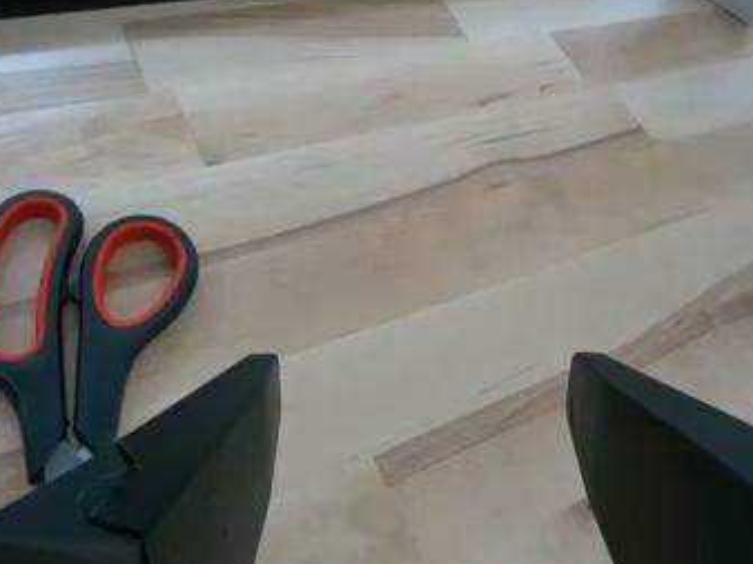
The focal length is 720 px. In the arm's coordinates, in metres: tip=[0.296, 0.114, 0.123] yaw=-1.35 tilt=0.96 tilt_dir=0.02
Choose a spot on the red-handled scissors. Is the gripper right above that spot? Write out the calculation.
Red-handled scissors: at (105, 355)
Going straight down, the gripper lands at: (275, 556)
Offset right in the picture ≈ -0.060 m
Offset up in the picture ≈ 0.057 m
Picture right, in the arm's axes = (cos(yaw), sin(yaw)) = (cos(-1.35), sin(-1.35)) = (0.219, -0.976)
Picture up, in the arm's axes = (-sin(yaw), cos(yaw)) = (0.976, 0.219)
Move = offset right · picture right + offset up · picture up = -0.060 · (0.219, -0.976) + 0.057 · (0.976, 0.219) = (0.042, 0.071) m
New position = tip + move = (0.296, 0.114) + (0.042, 0.071) = (0.338, 0.185) m
Distance to move = √(0.042² + 0.071²) = 0.082 m
Lined up (within 0.02 m)? 0.082 ≥ 0.02, so no
